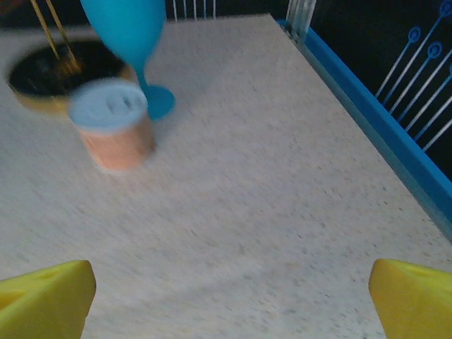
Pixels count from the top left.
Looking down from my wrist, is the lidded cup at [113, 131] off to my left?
Yes.
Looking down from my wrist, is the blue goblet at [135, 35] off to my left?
Yes.
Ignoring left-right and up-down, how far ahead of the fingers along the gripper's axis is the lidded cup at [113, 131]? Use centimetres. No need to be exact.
Approx. 17 centimetres.
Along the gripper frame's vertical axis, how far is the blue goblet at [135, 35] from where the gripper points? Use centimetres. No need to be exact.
7 centimetres up.
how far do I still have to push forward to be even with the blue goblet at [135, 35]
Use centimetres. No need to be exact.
Approx. 23 centimetres.
